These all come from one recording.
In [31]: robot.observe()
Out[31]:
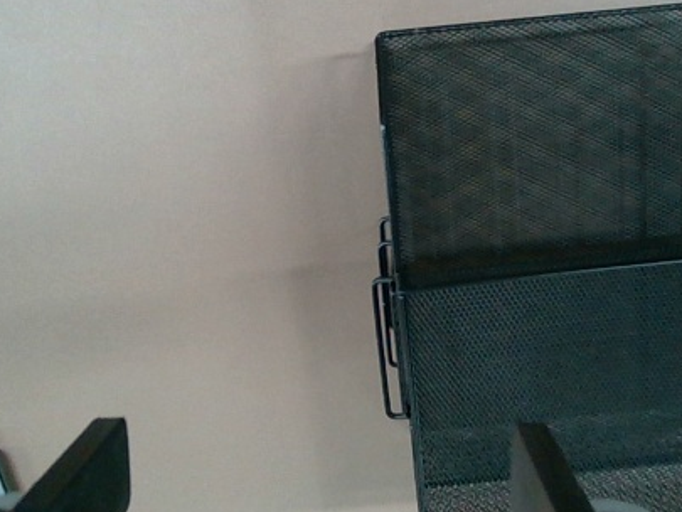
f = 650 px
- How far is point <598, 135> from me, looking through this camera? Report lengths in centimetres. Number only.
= 46.5
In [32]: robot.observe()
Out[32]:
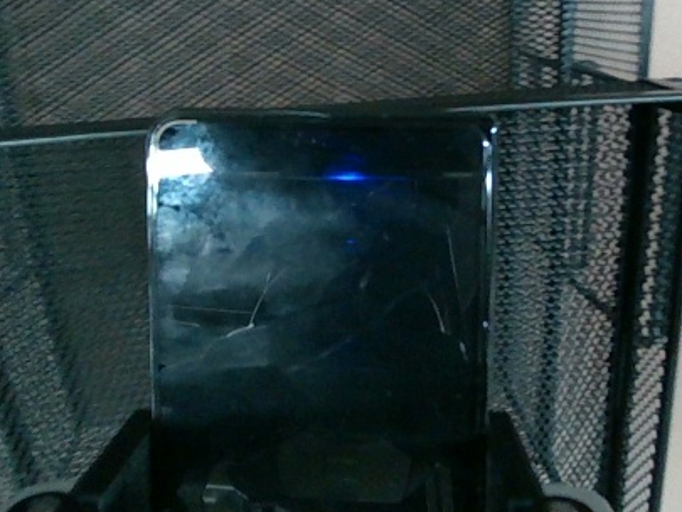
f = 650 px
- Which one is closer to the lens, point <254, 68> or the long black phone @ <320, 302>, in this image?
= long black phone @ <320, 302>
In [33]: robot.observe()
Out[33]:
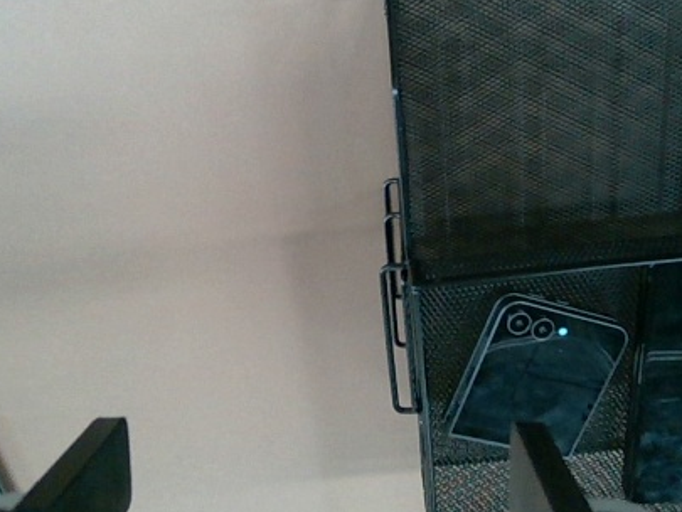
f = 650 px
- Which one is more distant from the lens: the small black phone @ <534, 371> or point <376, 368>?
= point <376, 368>
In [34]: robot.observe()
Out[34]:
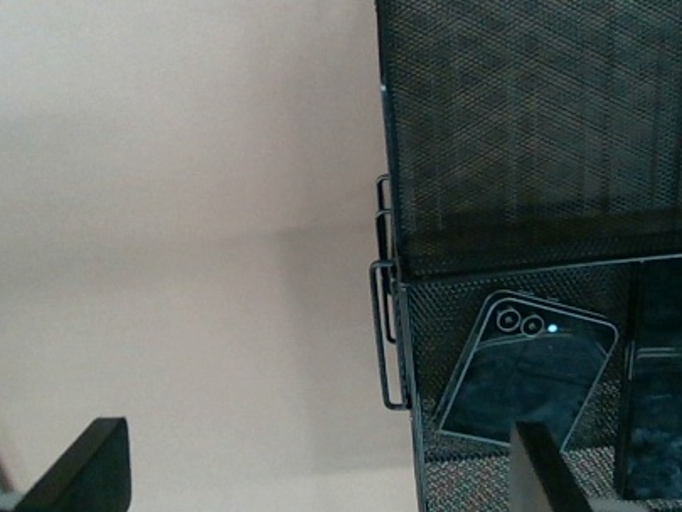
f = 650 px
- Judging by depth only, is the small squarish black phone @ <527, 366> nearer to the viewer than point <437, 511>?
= Yes
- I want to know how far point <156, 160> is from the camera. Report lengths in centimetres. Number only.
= 43.8
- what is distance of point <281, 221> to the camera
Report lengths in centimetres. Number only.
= 45.5
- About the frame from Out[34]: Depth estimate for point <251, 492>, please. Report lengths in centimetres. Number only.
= 55.8
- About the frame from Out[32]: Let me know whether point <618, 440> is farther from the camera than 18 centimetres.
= Yes
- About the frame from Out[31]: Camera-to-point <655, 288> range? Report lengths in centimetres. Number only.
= 48.8
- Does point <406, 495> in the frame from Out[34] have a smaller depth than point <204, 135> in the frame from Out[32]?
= No
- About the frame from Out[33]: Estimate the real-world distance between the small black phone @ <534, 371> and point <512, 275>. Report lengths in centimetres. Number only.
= 7.7
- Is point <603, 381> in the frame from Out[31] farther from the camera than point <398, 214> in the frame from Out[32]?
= Yes
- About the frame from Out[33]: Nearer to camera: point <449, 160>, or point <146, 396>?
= point <449, 160>
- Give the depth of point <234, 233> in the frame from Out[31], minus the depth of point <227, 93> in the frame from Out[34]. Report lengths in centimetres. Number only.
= 8.4
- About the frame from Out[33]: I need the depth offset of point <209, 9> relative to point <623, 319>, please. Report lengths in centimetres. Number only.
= 5.9
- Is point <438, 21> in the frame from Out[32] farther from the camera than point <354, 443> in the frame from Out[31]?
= No
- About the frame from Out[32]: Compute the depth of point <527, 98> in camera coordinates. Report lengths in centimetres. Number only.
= 16.2
